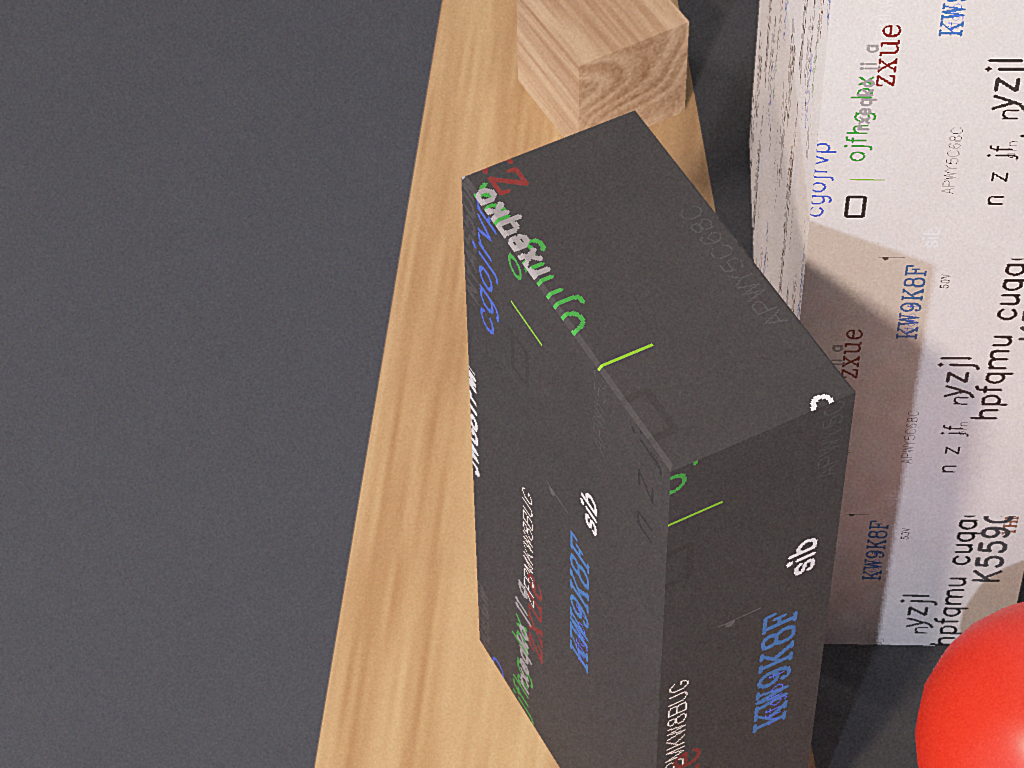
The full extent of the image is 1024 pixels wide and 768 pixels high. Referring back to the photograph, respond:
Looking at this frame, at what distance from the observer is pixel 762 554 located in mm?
529

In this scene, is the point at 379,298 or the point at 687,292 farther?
the point at 379,298

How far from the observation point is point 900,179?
1.760 ft

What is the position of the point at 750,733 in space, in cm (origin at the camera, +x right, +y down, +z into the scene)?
(4.9, 7.2, 57.8)

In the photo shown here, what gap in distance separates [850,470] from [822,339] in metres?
0.044

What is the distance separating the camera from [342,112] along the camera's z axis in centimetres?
203.0

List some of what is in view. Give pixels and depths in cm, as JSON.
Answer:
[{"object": "cube", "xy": [602, 59], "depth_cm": 73.7}]

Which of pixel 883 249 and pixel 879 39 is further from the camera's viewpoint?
pixel 883 249

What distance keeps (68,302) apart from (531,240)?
1.424m

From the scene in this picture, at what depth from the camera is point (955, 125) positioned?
0.525 m

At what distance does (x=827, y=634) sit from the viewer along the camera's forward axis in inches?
25.76

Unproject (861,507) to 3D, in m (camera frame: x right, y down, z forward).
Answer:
(0.076, 0.027, 0.616)

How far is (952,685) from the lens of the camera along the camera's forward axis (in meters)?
0.596

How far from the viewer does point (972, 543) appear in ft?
2.052

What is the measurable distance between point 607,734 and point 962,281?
0.397 feet

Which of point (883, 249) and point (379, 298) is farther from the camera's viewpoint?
point (379, 298)

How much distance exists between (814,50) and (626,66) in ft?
0.682

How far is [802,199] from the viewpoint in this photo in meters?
0.565
